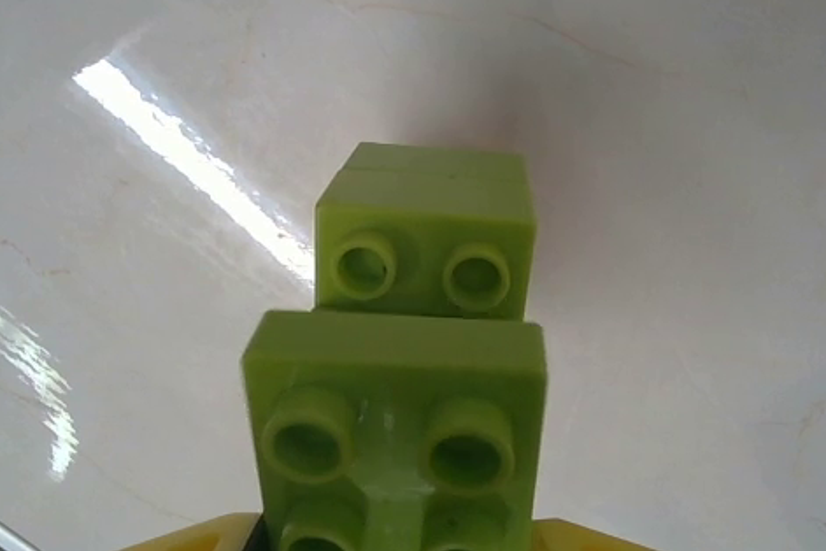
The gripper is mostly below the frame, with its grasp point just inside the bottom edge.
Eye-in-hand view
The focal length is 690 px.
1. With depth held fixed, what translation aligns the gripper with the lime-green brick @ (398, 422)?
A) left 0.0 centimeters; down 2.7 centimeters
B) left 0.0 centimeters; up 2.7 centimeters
B)
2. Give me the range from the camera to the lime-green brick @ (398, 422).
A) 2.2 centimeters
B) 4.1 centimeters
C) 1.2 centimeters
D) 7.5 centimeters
D)
